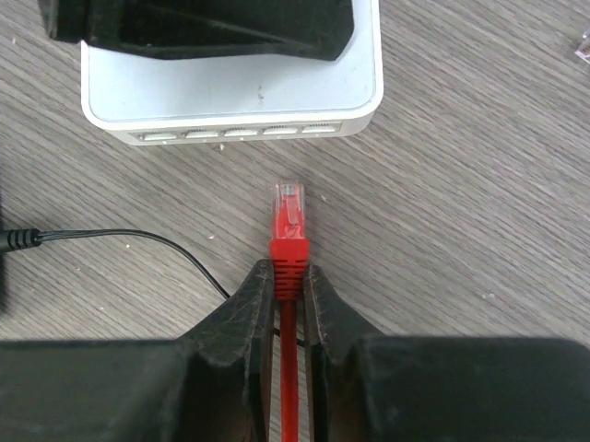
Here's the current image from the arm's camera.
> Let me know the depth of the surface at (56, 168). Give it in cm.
15.7
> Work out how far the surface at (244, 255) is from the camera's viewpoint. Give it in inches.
6.0
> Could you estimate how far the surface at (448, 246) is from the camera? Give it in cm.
15.2
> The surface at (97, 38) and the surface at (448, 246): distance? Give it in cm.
13.0
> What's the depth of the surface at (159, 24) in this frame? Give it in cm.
8.7
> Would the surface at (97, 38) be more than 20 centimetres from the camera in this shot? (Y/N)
N.
